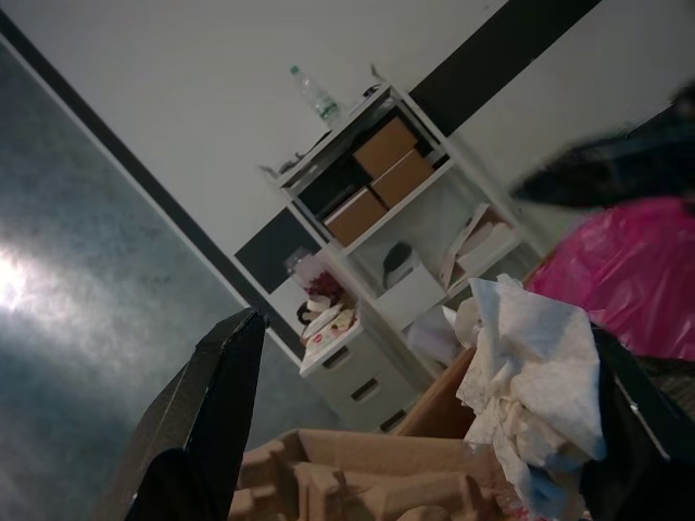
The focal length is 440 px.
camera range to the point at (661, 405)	7.0cm
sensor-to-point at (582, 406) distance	7.5cm
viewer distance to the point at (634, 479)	6.8cm
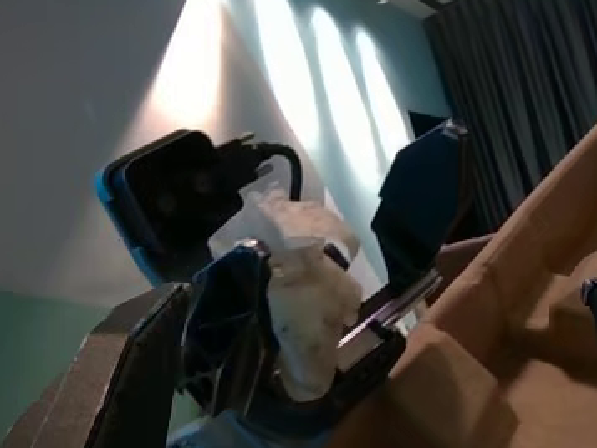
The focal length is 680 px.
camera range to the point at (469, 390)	26.1cm
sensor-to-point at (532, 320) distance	31.4cm
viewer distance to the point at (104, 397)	7.5cm
